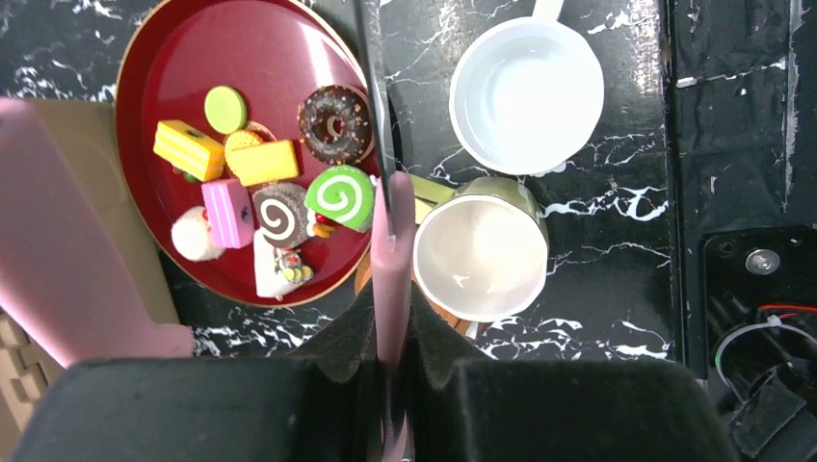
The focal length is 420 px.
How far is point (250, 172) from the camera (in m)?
0.39
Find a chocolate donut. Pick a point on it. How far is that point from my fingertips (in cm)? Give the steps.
Where the fingertips would meet: at (394, 284), depth ≈ 14.9 cm
Chocolate donut: at (332, 113), depth ≈ 34.6 cm
Ahead = object depth - fingertip depth = 34.6 - 14.9 = 19.7 cm
Right of the fingertips ≈ -5.4 cm
Down from the fingertips ≈ -11.9 cm
Total distance = √(ahead² + right² + down²) = √(19.7² + (-5.4)² + (-11.9)²) = 23.6 cm
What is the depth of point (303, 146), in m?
0.39
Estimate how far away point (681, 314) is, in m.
0.33
